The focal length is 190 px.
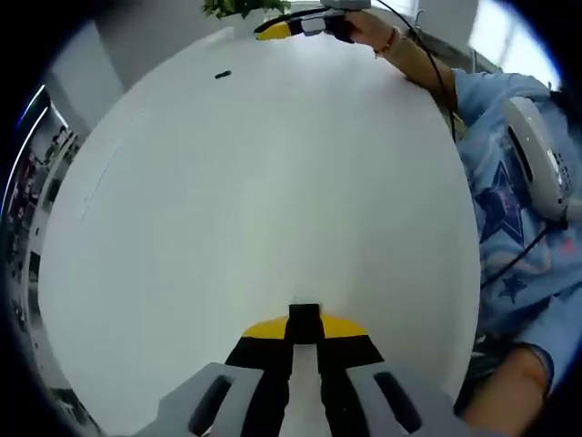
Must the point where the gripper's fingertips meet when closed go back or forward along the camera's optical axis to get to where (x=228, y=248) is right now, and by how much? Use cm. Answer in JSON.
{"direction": "forward", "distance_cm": 2.2}

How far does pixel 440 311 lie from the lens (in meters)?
0.117

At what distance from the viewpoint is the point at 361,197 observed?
15.6 centimetres

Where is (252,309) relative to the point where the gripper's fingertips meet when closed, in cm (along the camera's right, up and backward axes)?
(-3.2, -0.9, -0.4)

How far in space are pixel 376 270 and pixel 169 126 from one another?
0.333m

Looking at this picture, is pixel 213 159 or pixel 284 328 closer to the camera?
pixel 284 328

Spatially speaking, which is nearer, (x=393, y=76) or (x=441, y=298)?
(x=441, y=298)

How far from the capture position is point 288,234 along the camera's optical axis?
0.485 ft

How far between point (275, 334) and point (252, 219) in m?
0.095

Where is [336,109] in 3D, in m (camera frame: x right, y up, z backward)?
(0.046, 0.145, -0.201)

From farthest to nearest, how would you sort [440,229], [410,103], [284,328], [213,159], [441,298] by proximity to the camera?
[410,103] > [213,159] > [440,229] > [441,298] > [284,328]

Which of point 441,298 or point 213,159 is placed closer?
point 441,298

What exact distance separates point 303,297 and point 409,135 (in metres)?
0.213

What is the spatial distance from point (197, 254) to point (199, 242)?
10 mm

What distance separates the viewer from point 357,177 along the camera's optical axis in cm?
16.3

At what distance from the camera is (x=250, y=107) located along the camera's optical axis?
211 millimetres

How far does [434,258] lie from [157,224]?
26.2 cm

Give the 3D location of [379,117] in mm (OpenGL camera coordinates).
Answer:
(99, 136, -195)

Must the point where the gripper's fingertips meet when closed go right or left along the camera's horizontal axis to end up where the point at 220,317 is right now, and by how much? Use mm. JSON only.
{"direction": "left", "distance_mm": 57}

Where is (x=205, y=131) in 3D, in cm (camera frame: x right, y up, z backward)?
(-11.9, 12.2, -20.1)

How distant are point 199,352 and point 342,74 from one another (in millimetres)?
410

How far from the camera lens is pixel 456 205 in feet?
0.491

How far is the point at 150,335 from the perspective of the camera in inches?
4.67

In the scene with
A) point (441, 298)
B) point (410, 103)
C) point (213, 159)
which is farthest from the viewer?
point (410, 103)

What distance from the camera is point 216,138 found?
193 millimetres

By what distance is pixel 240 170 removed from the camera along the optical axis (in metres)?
0.172

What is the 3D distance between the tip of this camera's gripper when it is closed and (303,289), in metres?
0.012
